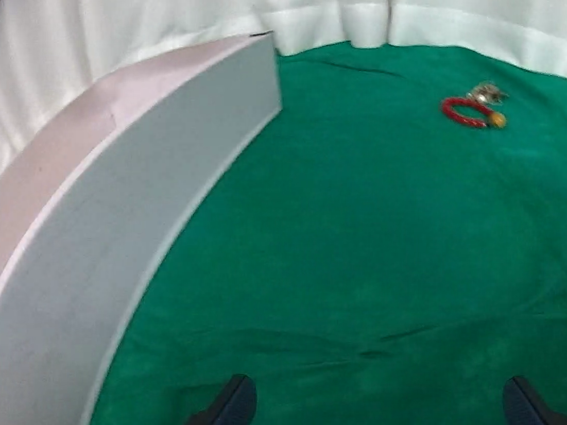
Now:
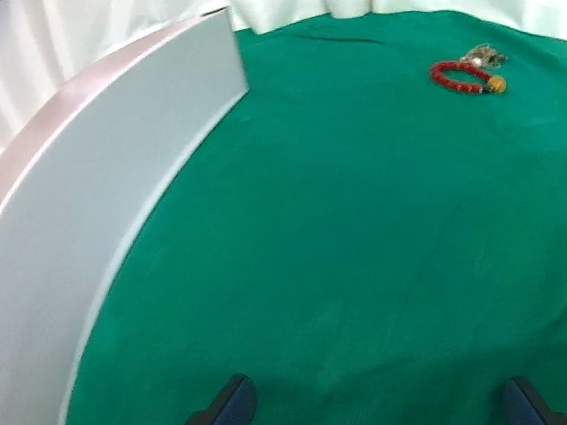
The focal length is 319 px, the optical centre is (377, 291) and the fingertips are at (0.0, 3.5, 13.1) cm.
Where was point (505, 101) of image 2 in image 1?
[504, 135]
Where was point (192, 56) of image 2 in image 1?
[241, 75]
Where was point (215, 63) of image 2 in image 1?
[258, 83]
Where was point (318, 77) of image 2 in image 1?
[344, 104]
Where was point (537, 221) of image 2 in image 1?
[526, 233]
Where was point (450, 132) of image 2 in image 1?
[458, 160]
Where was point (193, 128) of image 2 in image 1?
[232, 142]
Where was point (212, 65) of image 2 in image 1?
[255, 84]
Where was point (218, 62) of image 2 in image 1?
[260, 82]
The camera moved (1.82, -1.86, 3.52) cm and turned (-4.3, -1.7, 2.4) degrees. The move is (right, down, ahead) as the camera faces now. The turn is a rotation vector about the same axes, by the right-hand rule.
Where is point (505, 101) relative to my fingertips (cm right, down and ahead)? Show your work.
In image 1: (504, 135)
Lens distortion: too large to triangulate
Depth ≈ 20.5 cm
Right of the camera ≈ 10.1 cm
Down from the camera ≈ -15.0 cm
Offset = (right, down, depth) - fingertips = (10.1, -15.0, 20.5) - (0.0, 3.5, 13.1) = (10.1, -18.5, 7.4) cm
Between the fingers? no
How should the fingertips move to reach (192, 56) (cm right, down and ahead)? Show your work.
In image 1: (241, 75)
Lens distortion: too large to triangulate
Depth ≈ 15.9 cm
Right of the camera ≈ -13.9 cm
Down from the camera ≈ -17.6 cm
Offset = (right, down, depth) - fingertips = (-13.9, -17.6, 15.9) - (0.0, 3.5, 13.1) = (-13.9, -21.1, 2.8) cm
Between the fingers? no
